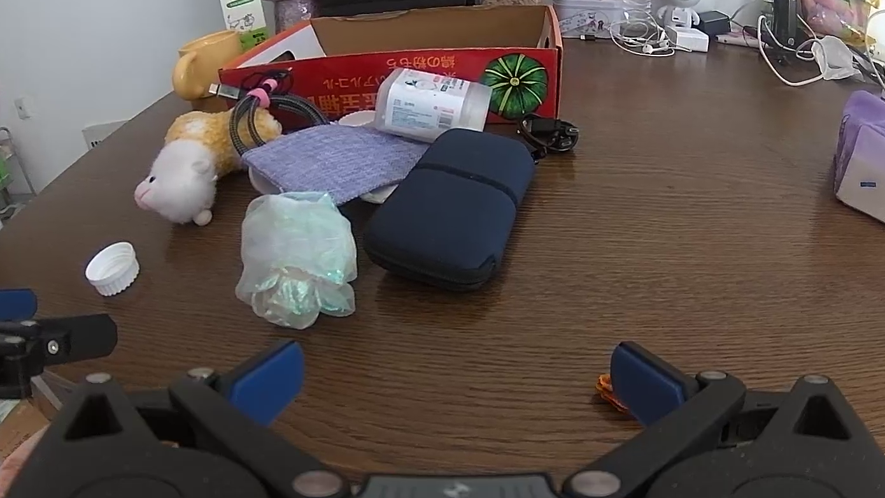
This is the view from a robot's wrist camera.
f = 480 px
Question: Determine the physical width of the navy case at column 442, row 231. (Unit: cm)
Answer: Something like 6.8 centimeters.

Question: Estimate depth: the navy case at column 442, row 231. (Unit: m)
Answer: It's roughly 0.241 meters from the lens.

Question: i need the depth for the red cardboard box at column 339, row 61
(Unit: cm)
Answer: Its depth is about 38.5 centimeters.

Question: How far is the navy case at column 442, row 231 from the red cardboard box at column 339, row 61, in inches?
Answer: approx 9.0 inches

